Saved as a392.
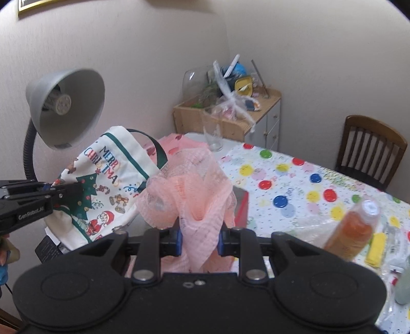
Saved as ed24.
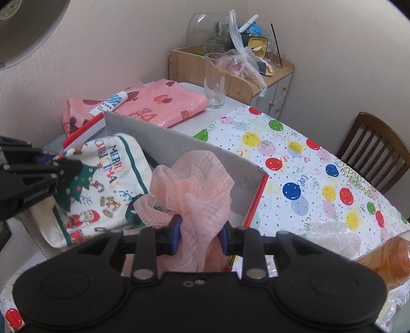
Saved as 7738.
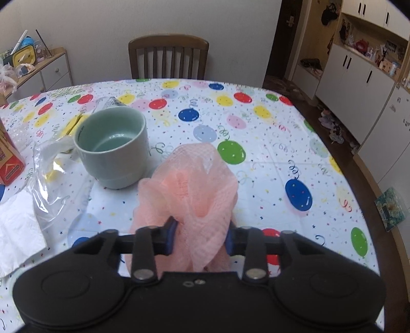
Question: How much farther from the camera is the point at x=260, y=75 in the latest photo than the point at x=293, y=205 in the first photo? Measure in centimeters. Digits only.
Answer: 66.7

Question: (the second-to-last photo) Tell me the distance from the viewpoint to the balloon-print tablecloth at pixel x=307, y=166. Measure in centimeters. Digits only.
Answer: 39.3

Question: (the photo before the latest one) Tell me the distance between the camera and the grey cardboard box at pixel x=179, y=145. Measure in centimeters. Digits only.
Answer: 26.8

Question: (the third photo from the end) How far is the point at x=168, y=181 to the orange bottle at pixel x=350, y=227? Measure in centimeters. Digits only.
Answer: 26.2

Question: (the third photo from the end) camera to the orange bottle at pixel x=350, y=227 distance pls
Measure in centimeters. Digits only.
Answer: 20.7

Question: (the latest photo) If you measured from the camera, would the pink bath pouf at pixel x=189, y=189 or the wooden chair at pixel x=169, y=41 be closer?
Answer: pink bath pouf

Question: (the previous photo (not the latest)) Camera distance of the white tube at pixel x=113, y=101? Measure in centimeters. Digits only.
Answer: 46.8

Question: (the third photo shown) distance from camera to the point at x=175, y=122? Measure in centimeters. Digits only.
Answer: 33.0

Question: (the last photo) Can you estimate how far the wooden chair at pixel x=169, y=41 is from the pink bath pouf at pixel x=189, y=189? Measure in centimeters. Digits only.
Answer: 106.0

